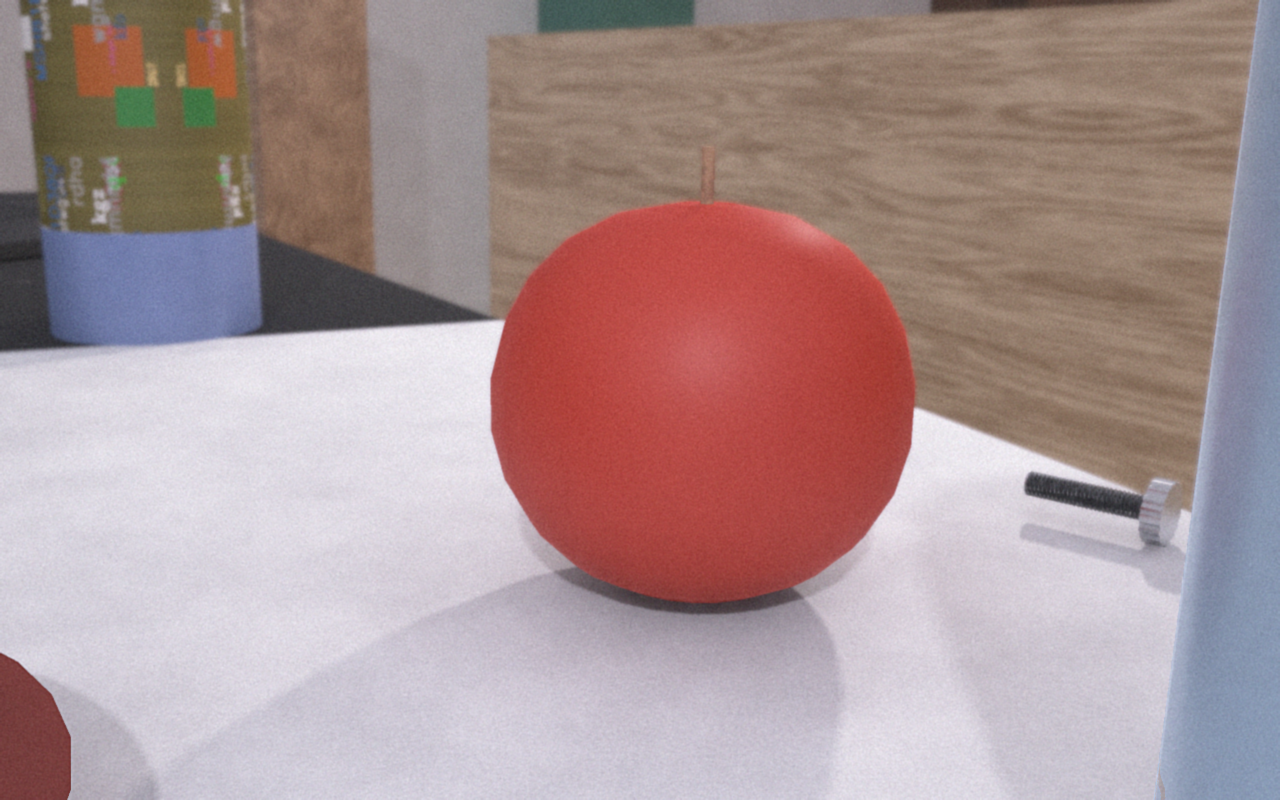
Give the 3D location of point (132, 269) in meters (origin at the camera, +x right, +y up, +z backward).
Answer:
(-0.179, 0.046, -0.442)

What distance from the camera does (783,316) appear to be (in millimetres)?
201

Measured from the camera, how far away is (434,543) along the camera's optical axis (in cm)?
26.2

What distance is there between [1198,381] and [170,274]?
484mm

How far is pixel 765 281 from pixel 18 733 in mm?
124

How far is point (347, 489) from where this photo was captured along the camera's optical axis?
0.30 metres

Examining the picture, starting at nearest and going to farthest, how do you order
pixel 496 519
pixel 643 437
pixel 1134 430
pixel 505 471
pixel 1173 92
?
pixel 643 437, pixel 505 471, pixel 496 519, pixel 1173 92, pixel 1134 430

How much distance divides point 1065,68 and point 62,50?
495 mm

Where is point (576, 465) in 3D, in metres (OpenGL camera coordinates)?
(-0.010, -0.011, -0.205)

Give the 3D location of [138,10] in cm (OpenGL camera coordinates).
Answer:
(-16.9, 13.1, -42.3)

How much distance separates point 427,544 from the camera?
0.26 metres

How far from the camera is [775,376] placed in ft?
0.65

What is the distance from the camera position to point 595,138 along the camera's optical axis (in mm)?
1088

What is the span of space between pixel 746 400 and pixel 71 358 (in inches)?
12.28

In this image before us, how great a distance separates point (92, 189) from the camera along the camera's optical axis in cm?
43.5

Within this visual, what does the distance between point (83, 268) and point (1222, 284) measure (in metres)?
0.42

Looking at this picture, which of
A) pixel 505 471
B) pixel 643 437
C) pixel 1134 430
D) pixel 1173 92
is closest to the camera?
pixel 643 437

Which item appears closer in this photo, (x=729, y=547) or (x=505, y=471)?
(x=729, y=547)

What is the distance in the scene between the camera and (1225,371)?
10.4 centimetres

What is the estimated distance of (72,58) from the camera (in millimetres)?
425

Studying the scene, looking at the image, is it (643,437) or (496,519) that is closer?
(643,437)

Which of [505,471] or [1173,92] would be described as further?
[1173,92]

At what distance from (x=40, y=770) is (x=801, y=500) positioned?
11.6cm
